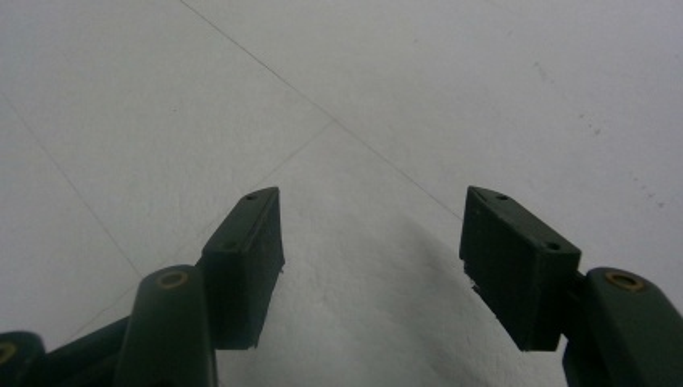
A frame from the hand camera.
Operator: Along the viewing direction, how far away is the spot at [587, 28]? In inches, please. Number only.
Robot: 7
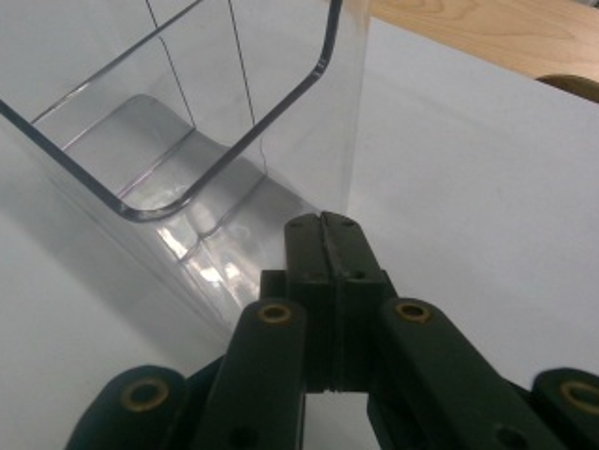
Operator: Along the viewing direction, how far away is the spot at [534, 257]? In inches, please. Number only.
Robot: 6
